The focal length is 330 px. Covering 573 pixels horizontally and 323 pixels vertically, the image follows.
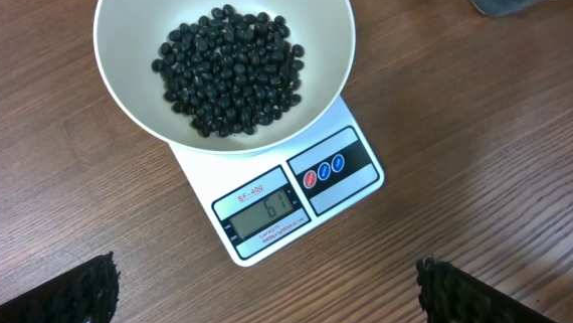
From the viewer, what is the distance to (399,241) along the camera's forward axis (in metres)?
0.30

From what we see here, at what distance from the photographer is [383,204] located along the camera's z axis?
30.8 centimetres

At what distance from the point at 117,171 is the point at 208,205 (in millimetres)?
93

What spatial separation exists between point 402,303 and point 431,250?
0.06m

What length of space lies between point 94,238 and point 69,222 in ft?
0.09

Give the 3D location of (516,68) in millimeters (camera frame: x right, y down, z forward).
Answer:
(241, -97, 346)

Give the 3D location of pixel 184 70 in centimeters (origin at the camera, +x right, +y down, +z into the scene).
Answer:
(-8.3, -7.3, 26.1)

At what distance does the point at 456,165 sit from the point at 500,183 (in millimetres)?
47

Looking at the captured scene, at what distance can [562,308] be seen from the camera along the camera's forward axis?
12.22 inches

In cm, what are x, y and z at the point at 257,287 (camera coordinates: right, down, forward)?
(-2.5, 11.0, 28.5)

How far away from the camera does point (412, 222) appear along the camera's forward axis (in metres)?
0.31

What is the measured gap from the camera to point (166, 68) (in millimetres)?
259

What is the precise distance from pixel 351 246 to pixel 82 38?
319mm

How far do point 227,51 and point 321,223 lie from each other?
170 millimetres

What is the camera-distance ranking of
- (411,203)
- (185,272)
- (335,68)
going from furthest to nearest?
(411,203)
(185,272)
(335,68)

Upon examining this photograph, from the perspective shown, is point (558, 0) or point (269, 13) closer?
point (269, 13)

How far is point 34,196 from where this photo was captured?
27.6cm

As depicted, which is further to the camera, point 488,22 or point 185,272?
point 488,22

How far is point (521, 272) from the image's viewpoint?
31.2 cm

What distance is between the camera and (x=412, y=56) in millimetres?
336

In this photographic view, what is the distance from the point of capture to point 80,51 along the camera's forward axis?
300mm

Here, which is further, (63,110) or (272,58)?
(63,110)

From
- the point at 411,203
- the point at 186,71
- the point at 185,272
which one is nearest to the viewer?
the point at 186,71
